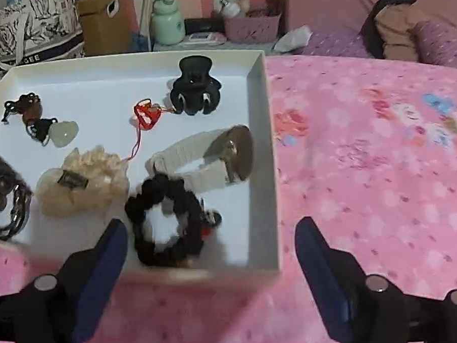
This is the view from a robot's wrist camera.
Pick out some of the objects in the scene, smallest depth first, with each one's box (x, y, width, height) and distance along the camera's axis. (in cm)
1. black hair scrunchie: [125, 173, 96, 94]; 21.8 cm
2. white wristwatch: [146, 125, 107, 69]; 22.4 cm
3. beige hair scrunchie: [36, 145, 93, 73]; 22.5 cm
4. green jade pendant: [48, 121, 31, 27]; 29.5 cm
5. red heart pendant: [134, 99, 28, 32]; 29.9 cm
6. pink plastic basket: [225, 6, 56, 38]; 98.3 cm

